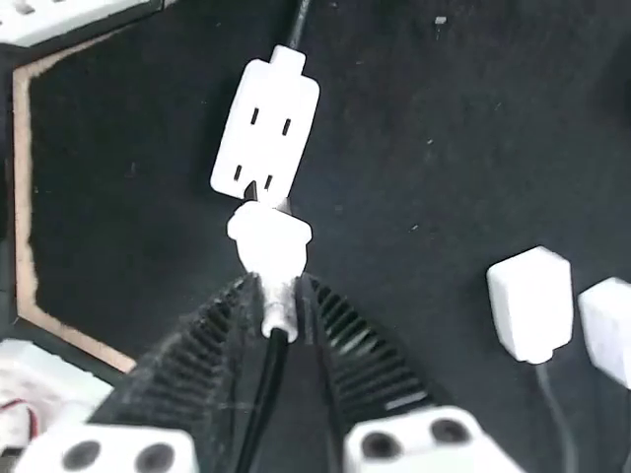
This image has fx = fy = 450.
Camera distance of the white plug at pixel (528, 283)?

0.199 m.

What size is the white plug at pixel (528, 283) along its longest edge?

0.055 m.

